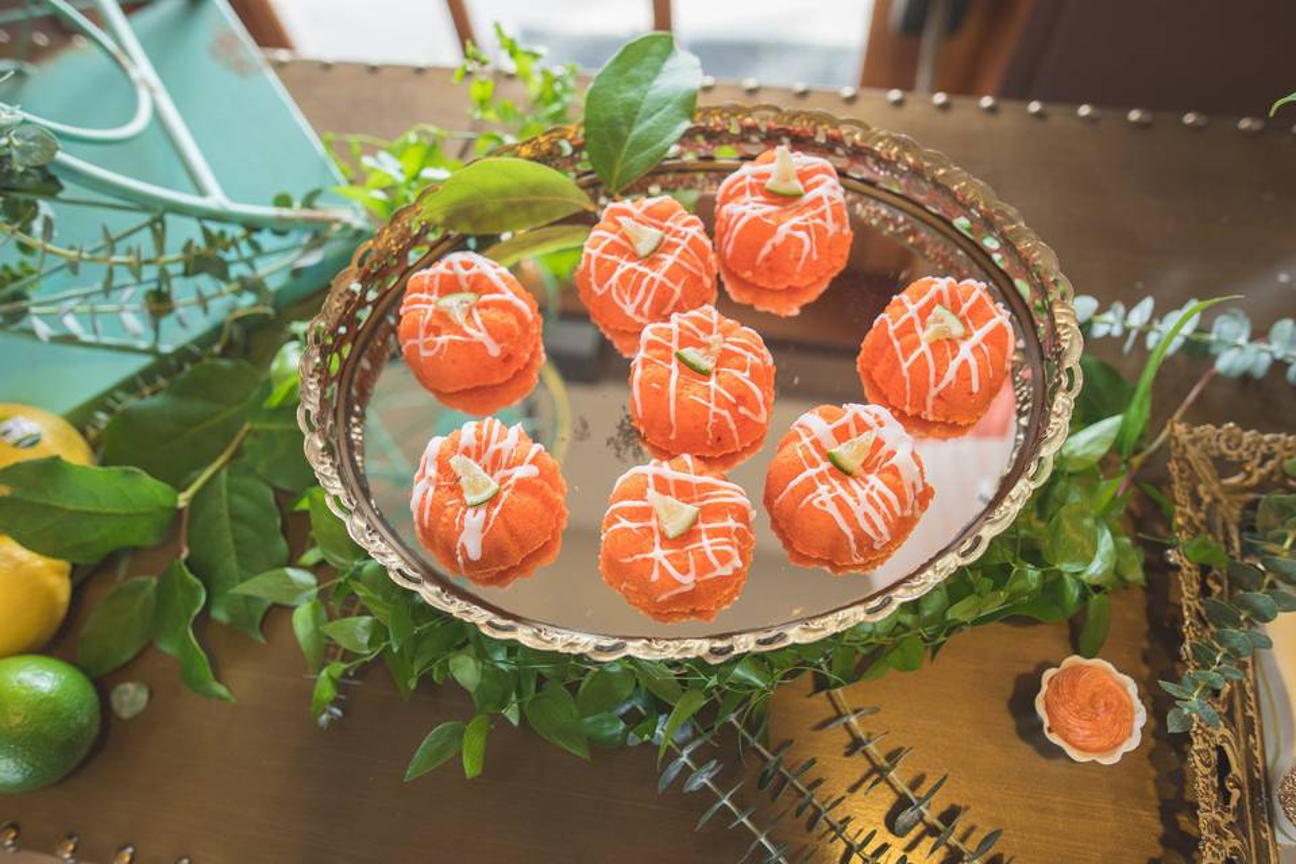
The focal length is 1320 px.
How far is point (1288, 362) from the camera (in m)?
0.642
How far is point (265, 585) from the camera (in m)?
0.590
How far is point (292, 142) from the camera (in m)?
0.755
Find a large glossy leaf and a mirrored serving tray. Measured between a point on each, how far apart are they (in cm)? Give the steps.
Large glossy leaf: pixel (504, 197), depth: about 61.6 cm
Mirrored serving tray: pixel (809, 371), depth: about 60.6 cm
Gap across the image: about 16.3 cm
Depth gap = 61.6 - 60.6 = 1.0 cm
Total distance = sqrt(gap across the image^2 + depth gap^2) = sqrt(16.3^2 + 1.0^2) = 16.3 cm
